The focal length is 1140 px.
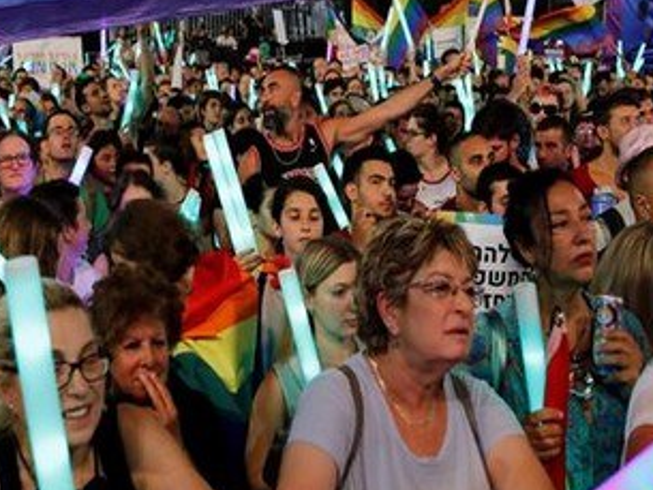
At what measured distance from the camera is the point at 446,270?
2858 mm

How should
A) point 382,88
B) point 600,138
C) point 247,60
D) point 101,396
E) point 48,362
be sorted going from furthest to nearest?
point 247,60 > point 382,88 > point 600,138 > point 101,396 > point 48,362

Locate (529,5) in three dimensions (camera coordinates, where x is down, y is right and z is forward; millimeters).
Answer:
(-2367, 2004, 11275)

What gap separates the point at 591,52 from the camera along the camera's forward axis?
64.7 ft

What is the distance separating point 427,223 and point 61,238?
195 centimetres

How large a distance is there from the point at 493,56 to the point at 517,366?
15.3 m

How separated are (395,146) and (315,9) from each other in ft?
125

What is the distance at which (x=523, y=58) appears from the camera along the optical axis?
34.1ft

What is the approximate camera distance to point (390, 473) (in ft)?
8.72

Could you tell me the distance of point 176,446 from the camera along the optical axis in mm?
2664

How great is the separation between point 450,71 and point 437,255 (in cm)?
504

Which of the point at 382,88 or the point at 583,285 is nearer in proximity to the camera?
the point at 583,285

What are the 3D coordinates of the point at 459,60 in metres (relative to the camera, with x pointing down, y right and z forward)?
(-1.25, 0.90, 7.77)

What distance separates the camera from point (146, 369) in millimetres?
3469

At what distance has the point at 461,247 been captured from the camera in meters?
2.92

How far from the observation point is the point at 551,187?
14.0ft

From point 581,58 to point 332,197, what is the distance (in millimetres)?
17247

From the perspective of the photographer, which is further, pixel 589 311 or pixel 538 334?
pixel 589 311

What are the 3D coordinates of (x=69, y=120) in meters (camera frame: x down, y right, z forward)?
(-0.80, -1.65, 7.20)

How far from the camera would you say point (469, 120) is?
804 centimetres

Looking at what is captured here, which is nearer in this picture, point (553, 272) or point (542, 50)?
point (553, 272)

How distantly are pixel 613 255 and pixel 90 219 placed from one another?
385 cm

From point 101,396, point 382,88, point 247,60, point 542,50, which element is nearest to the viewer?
point 101,396
